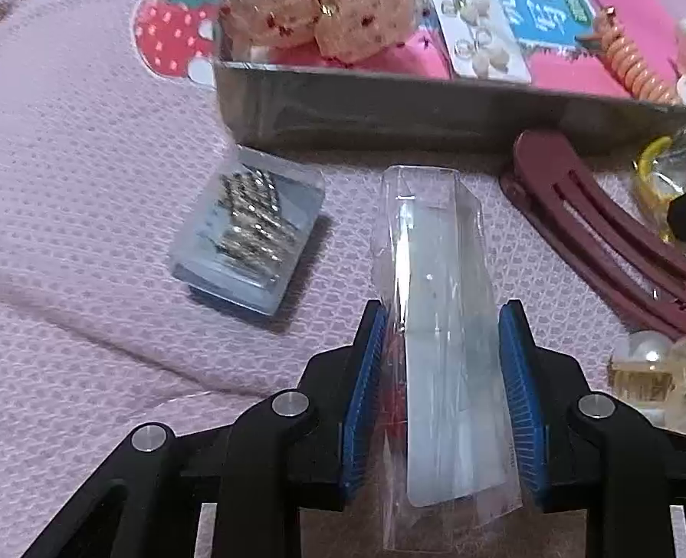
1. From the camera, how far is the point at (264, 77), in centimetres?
It's about 13 cm away.
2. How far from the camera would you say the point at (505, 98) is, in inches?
Its depth is about 6 in.
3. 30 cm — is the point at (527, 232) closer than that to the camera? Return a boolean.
true
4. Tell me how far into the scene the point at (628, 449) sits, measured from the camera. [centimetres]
It's 6 cm away.
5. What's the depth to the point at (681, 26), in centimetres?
Estimated at 19 cm.
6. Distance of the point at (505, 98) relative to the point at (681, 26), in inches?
Just about 7 in.
